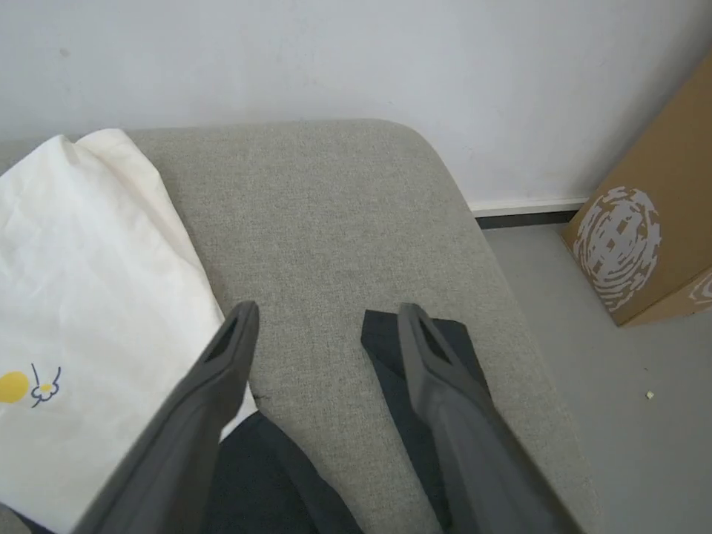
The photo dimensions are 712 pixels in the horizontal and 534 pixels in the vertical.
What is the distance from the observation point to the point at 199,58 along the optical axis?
1.491 ft

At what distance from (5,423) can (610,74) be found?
0.826 m

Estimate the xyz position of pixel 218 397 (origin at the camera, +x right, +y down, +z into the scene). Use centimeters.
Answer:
(-3.1, 2.9, 7.9)

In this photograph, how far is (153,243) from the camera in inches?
11.67

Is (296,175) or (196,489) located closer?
(196,489)

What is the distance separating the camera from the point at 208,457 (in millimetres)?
72

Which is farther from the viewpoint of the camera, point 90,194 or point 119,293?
point 90,194

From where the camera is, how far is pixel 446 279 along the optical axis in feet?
1.082

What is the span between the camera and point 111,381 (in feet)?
0.756

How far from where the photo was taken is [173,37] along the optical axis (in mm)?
429

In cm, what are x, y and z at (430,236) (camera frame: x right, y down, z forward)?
(7.1, -2.9, 35.7)

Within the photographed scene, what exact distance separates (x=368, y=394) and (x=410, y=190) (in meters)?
0.223

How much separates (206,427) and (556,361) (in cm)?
73.2

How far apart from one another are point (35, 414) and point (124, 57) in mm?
434

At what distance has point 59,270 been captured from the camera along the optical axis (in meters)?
0.270

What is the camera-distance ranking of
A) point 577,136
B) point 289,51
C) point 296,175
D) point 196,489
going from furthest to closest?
point 577,136 > point 289,51 > point 296,175 > point 196,489

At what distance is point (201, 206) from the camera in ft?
1.079

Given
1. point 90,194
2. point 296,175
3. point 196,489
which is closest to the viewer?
point 196,489

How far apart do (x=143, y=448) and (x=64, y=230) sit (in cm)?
32.3

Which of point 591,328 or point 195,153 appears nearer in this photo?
point 195,153

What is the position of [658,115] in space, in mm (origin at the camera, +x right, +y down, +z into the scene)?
(493, -248, 612)

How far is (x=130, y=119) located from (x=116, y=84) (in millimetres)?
52

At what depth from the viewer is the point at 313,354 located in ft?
0.863
